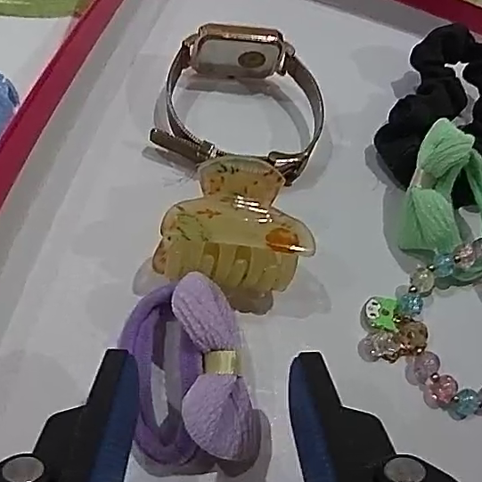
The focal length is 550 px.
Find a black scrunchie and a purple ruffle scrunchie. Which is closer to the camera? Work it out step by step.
Black scrunchie: pixel (438, 98), depth ≈ 20.0 cm
Purple ruffle scrunchie: pixel (216, 423), depth ≈ 12.3 cm
Depths: 12.3 < 20.0
Closer to the camera: purple ruffle scrunchie
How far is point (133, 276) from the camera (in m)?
0.16
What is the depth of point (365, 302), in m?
0.17
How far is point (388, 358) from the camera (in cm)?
15.7
